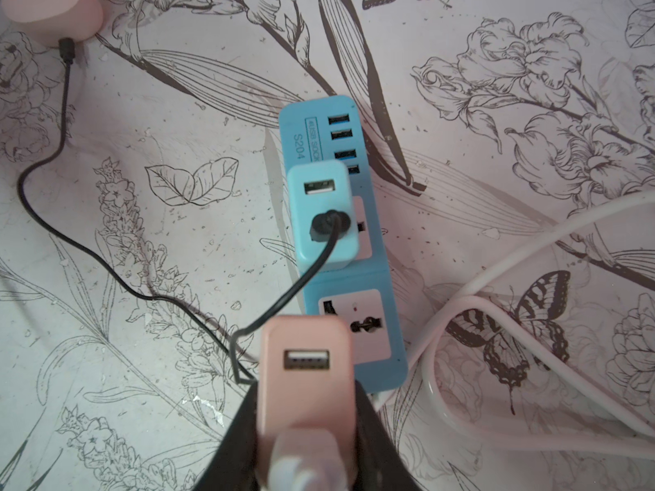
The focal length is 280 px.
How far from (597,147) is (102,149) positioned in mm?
349

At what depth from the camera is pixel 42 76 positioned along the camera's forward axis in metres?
0.19

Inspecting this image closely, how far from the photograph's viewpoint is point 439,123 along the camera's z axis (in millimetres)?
203

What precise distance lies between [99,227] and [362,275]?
17.9 cm

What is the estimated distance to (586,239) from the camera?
19.6 centimetres

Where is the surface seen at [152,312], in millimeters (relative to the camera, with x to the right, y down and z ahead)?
(-114, 40, 171)

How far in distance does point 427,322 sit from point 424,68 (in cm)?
17.0

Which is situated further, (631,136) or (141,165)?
(631,136)

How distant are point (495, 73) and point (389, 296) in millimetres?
179

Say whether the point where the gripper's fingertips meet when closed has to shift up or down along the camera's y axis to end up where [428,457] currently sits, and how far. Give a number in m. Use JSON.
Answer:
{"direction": "down", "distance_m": 0.067}

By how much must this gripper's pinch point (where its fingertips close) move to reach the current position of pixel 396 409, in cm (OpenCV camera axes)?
(4.8, 4.3, 7.6)

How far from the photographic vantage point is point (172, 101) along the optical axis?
0.19 m

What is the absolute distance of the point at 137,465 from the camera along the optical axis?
15.7 centimetres

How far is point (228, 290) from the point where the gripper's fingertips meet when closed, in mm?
101

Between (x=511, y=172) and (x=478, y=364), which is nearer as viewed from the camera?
(x=478, y=364)

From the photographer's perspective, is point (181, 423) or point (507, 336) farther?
point (507, 336)

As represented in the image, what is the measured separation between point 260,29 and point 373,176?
0.14 metres

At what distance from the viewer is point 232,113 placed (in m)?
0.20

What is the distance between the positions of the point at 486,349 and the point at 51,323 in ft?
0.91

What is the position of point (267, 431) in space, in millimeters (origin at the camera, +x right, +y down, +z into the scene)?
(-15, 43, 69)

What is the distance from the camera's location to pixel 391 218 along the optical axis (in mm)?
190

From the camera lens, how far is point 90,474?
0.15 meters

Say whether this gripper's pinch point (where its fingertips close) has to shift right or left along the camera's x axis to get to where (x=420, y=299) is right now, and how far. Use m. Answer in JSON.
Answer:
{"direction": "right", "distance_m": 0.066}

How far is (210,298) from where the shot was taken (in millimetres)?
174

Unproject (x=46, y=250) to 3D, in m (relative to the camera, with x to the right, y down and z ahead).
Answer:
(-0.192, 0.003, 0.172)
